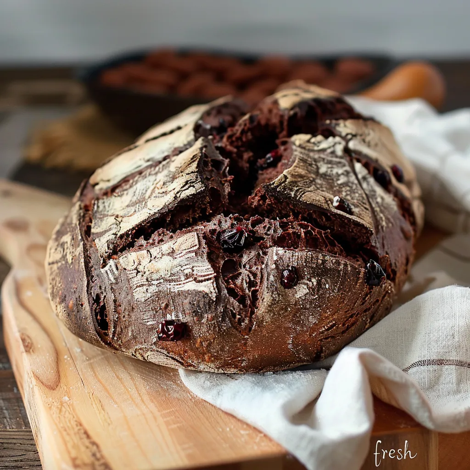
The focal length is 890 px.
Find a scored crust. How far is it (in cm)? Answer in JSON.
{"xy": [277, 217], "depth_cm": 47.8}
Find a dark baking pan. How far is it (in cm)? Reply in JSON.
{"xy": [169, 104], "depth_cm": 74.4}
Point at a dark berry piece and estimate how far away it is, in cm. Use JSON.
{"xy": [234, 239], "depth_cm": 46.5}
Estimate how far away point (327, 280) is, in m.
0.461
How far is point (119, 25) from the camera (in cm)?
103.0
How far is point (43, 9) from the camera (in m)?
1.006
